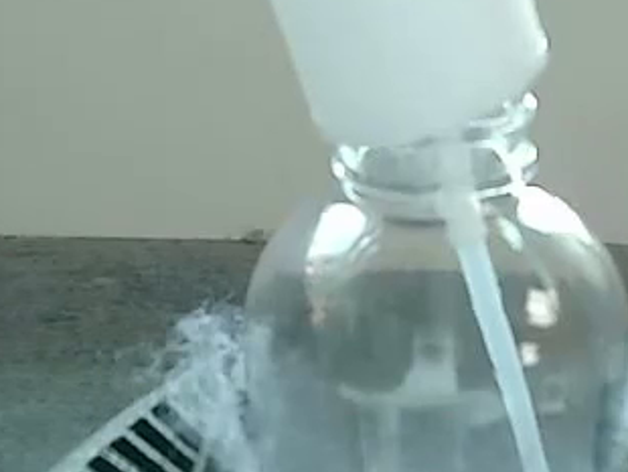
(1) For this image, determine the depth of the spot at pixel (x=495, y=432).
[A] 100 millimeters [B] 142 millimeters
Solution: A
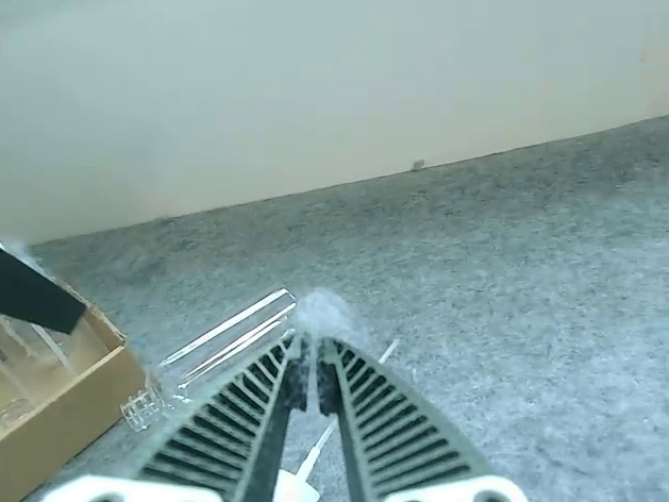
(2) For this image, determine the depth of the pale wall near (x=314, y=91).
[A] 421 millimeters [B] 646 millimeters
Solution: A
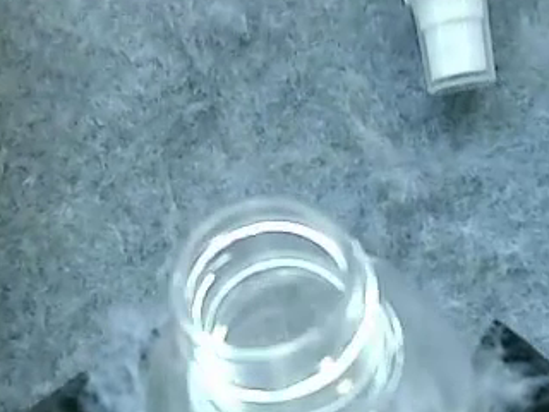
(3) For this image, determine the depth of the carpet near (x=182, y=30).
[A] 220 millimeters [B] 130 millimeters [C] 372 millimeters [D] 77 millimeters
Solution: A
